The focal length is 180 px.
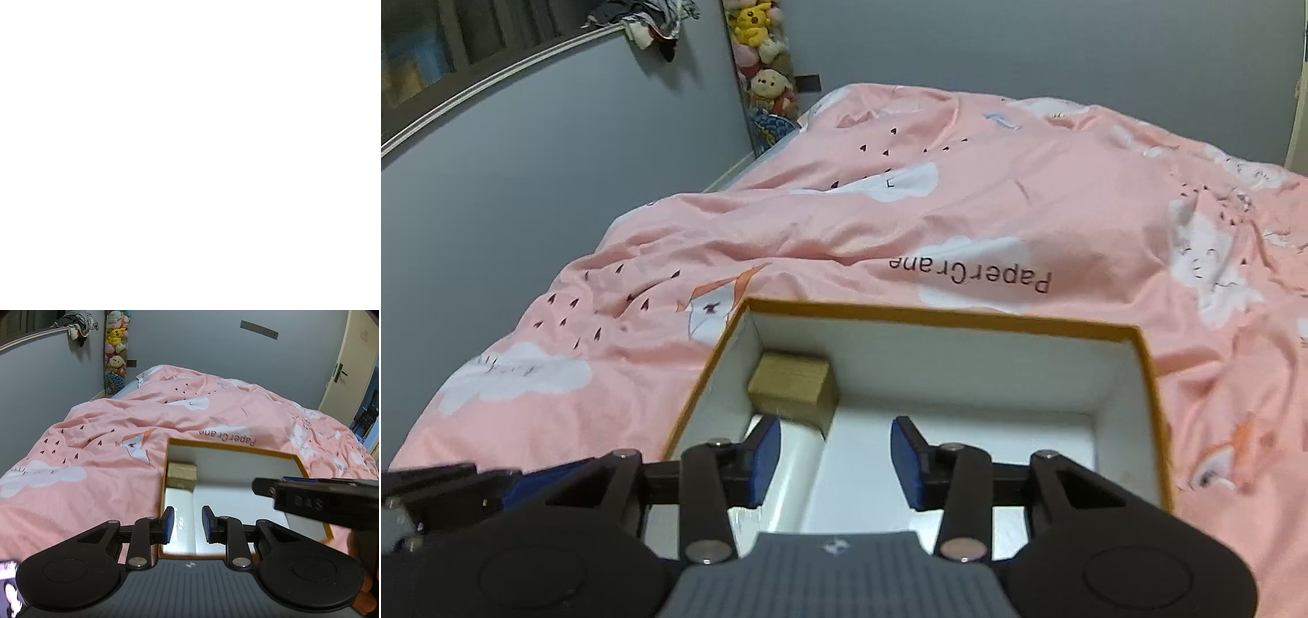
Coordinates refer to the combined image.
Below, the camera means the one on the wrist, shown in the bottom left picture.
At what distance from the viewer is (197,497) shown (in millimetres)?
385

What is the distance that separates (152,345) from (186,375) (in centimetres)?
118.1

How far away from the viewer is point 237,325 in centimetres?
134.6

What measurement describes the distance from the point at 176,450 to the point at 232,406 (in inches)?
13.27

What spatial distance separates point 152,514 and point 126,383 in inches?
82.12

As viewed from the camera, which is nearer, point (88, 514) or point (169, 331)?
point (88, 514)

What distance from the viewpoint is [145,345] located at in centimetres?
155.9

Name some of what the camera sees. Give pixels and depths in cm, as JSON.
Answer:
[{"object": "white flat box", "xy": [179, 499], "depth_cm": 34.1}]

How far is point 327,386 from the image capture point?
4.863 feet

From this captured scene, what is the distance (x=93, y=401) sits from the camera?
480 mm

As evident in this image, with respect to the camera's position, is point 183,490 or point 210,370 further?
point 210,370

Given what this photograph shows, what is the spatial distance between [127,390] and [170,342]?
46.58 inches

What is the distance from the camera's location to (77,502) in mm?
224

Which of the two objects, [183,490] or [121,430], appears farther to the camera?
[121,430]

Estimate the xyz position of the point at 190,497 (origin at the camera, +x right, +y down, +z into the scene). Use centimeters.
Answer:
(0.0, 5.8, 35.4)

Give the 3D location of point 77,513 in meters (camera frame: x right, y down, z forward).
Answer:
(-0.164, 0.066, 0.213)

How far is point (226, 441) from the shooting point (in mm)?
509

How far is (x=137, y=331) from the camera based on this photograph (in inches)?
56.19
